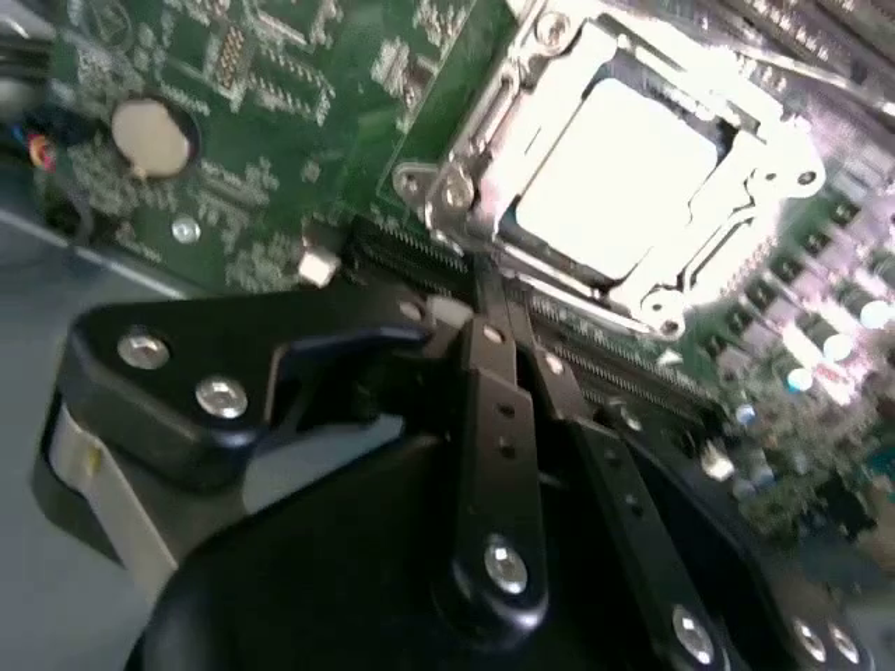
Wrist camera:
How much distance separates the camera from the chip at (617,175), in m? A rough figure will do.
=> 0.14
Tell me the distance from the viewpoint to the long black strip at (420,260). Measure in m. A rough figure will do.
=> 0.17
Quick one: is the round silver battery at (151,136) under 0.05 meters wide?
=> yes
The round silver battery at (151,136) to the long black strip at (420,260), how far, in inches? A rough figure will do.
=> 3
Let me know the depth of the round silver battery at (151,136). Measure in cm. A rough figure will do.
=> 15
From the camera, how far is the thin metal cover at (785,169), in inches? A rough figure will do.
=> 6
